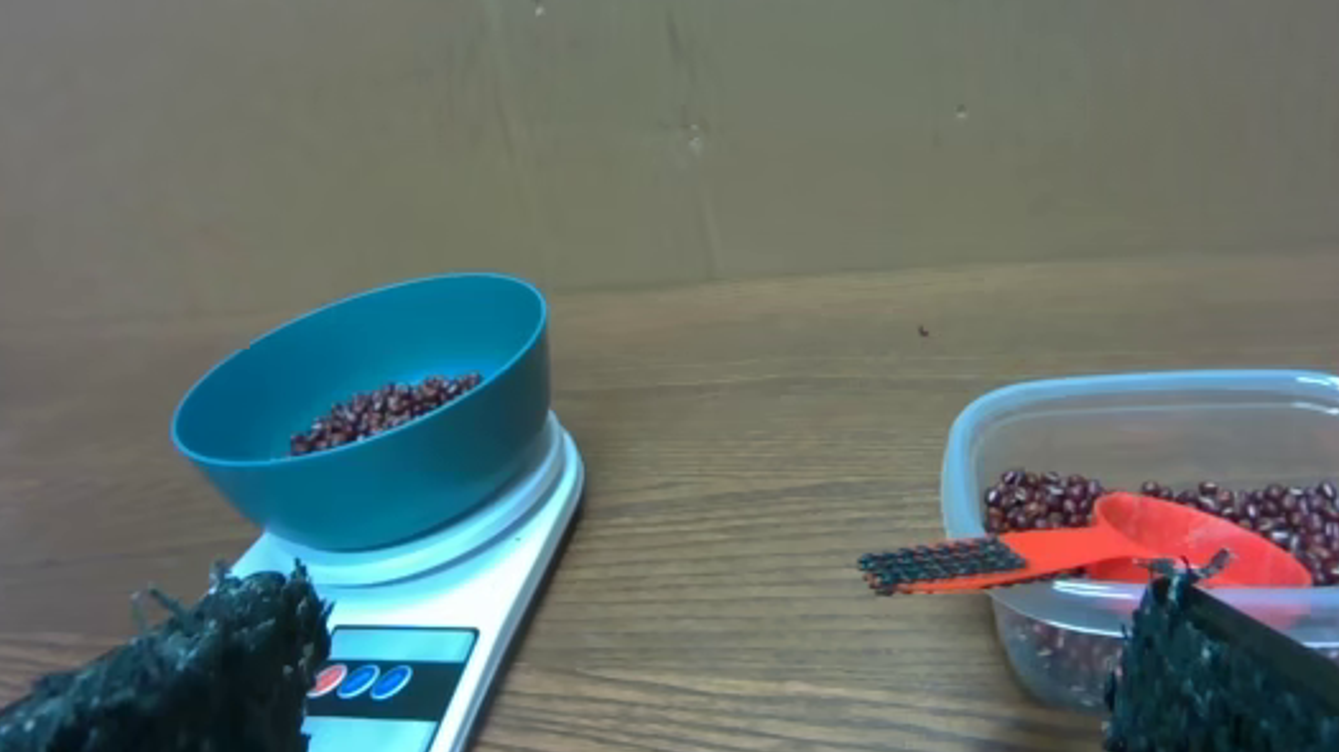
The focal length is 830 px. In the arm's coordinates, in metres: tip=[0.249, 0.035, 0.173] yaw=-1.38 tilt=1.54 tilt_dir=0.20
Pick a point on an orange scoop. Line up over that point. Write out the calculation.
Orange scoop: pixel (1143, 526)
Going straight down, the gripper lands: below the image
Gap right in the image ≈ 0.118 m
Gap up in the image ≈ 0.147 m
Image right, in the arm's axes = (cos(yaw), sin(yaw)) = (cos(-1.38), sin(-1.38)) = (0.190, -0.982)
Image up, in the arm's axes = (-sin(yaw), cos(yaw)) = (0.982, 0.190)
Move = gap right · image right + gap up · image up = 0.118 · (0.190, -0.982) + 0.147 · (0.982, 0.190) = (0.167, -0.088) m
New position = tip + move = (0.249, 0.035) + (0.167, -0.088) = (0.416, -0.053) m
Distance to move = √(0.167² + (-0.088)²) = 0.189 m
Lined up before moving (within 0.02 m)? 0.189 ≥ 0.02, so no
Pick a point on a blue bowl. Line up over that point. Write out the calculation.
Blue bowl: pixel (350, 498)
Going straight down, the gripper lands: below the image
Gap right in the image ≈ -0.168 m
Gap up in the image ≈ 0.184 m
Image right, in the arm's axes = (cos(yaw), sin(yaw)) = (cos(-1.38), sin(-1.38)) = (0.190, -0.982)
Image up, in the arm's axes = (-sin(yaw), cos(yaw)) = (0.982, 0.190)
Move = gap right · image right + gap up · image up = -0.168 · (0.190, -0.982) + 0.184 · (0.982, 0.190) = (0.149, 0.200) m
New position = tip + move = (0.249, 0.035) + (0.149, 0.200) = (0.398, 0.235) m
Distance to move = √(0.149² + 0.200²) = 0.249 m
Lined up before moving (within 0.02 m)? 0.249 ≥ 0.02, so no
